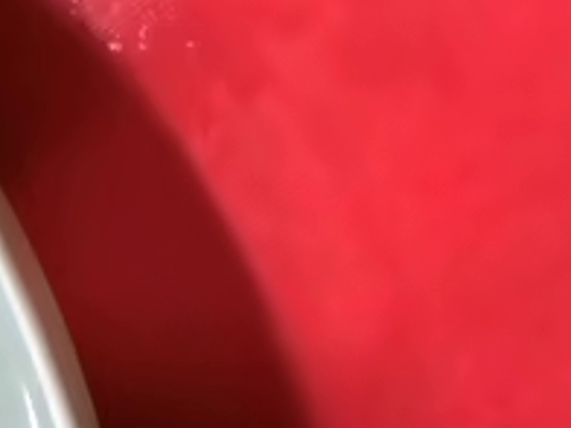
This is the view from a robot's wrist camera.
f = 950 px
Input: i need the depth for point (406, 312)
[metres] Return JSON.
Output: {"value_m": 0.087}
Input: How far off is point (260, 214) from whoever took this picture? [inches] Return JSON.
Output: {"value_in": 3.5}
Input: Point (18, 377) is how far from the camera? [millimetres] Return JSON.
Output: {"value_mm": 91}
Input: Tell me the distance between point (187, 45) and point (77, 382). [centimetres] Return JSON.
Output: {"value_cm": 3.4}
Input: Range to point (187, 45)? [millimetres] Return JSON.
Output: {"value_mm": 89}
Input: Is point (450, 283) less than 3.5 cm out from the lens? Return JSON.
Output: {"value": false}
